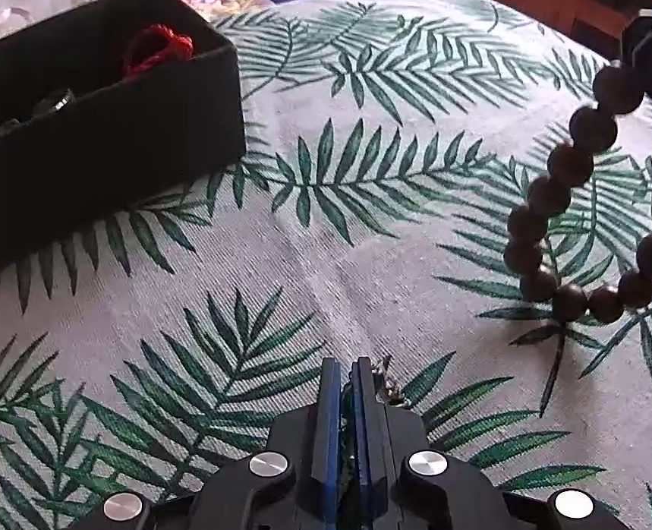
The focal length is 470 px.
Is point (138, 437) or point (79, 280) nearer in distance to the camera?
point (138, 437)

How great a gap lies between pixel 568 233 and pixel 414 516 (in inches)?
6.02

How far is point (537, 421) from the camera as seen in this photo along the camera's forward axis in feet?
0.427

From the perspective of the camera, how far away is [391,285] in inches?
6.43

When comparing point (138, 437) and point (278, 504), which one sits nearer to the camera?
point (278, 504)

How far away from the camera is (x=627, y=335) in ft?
0.487

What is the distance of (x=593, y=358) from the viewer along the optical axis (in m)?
0.143

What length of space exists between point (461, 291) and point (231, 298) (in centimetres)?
8.1

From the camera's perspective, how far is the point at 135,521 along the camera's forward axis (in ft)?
0.204

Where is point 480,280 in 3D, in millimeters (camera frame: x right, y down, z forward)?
(57, 6, 165)

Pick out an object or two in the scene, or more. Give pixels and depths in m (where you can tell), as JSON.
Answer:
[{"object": "thin silver chain", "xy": [389, 385]}, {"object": "dark wooden bead bracelet", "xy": [598, 195]}, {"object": "red cord", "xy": [158, 47]}, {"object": "leaf-print cloth", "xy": [348, 225], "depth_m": 0.180}, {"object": "black open box", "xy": [89, 127], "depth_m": 0.149}]

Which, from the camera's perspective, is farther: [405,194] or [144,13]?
[144,13]

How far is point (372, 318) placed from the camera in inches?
6.08

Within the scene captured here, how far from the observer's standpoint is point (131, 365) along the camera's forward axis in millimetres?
141

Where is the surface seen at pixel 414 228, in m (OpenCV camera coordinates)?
(0.035, -0.014, 0.180)

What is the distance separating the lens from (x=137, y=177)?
17.8cm

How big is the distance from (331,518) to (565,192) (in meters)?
0.104

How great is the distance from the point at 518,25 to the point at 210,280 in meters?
0.326
